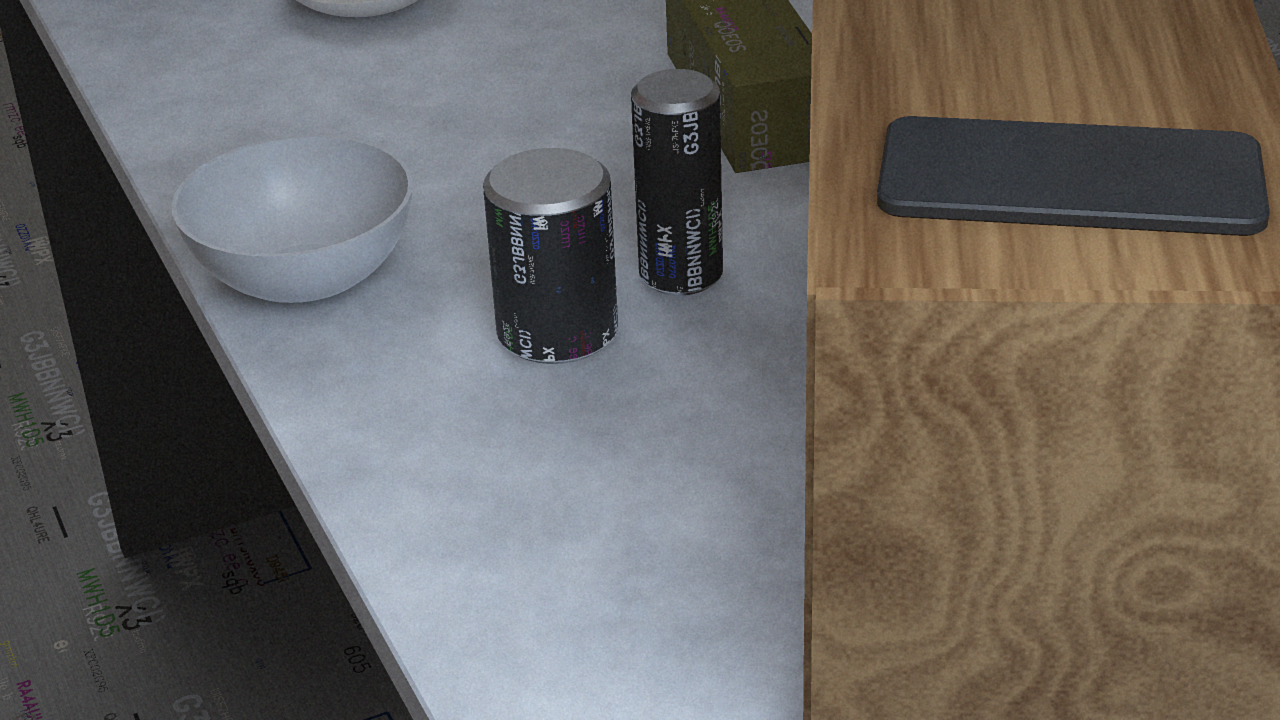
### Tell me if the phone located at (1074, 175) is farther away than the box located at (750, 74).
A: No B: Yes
A: No

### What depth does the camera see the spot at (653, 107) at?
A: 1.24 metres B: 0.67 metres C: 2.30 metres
A: 1.24 metres

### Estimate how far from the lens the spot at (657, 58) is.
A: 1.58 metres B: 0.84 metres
A: 1.58 metres

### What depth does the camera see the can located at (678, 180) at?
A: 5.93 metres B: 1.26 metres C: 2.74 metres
B: 1.26 metres

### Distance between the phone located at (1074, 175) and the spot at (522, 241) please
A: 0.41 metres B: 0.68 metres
A: 0.41 metres

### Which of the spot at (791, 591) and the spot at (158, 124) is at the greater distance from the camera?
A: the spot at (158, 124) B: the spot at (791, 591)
A: the spot at (158, 124)

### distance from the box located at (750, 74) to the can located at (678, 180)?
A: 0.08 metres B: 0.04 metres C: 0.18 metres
C: 0.18 metres

